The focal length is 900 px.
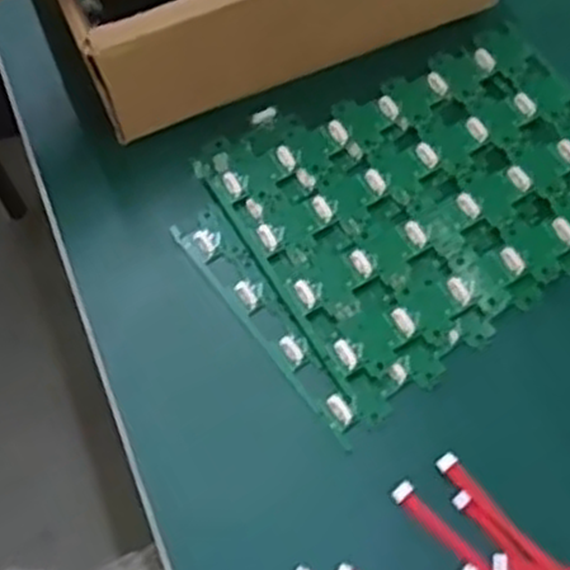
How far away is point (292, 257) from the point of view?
387 mm

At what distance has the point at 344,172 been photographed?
15.99 inches

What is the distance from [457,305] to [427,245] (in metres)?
0.030

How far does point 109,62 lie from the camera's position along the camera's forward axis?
365 millimetres

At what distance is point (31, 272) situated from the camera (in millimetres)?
1145

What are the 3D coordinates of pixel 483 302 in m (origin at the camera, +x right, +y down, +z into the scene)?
(0.083, 0.007, 0.378)

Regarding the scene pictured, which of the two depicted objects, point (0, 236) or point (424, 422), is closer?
point (424, 422)

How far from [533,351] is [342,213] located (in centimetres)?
9.9

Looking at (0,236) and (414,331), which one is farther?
(0,236)

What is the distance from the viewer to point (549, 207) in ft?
1.305

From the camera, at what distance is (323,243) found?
39.0cm

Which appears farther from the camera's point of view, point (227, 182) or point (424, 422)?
point (227, 182)

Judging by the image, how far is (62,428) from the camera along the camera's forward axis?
3.490 ft

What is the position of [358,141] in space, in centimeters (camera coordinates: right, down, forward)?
(3.4, -6.7, 41.1)

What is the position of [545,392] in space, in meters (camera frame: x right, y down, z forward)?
(0.105, 0.043, 0.366)

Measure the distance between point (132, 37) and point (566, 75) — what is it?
21.0 cm

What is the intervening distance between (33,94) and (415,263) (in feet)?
0.659

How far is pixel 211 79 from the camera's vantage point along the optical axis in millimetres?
403

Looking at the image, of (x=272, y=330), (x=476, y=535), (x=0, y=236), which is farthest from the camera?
(x=0, y=236)

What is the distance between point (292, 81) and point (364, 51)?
0.039 m

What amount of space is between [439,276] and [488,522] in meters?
0.101

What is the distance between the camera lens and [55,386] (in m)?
1.079

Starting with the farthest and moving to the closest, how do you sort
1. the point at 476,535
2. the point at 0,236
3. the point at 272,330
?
the point at 0,236 → the point at 272,330 → the point at 476,535
